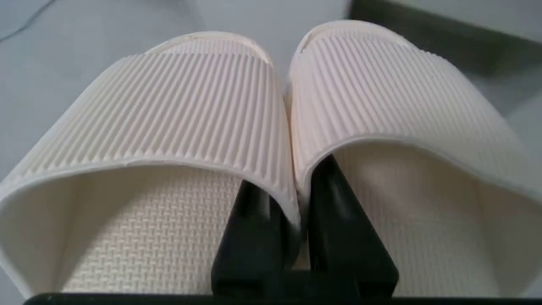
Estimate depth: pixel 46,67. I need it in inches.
approx. 34.7 in
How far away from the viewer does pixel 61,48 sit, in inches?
approx. 35.5 in
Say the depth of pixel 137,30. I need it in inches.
approx. 35.4 in
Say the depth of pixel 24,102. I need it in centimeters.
approx. 83.8 cm
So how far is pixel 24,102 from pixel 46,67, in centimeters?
approx. 13.3 cm
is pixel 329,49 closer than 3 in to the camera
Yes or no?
no
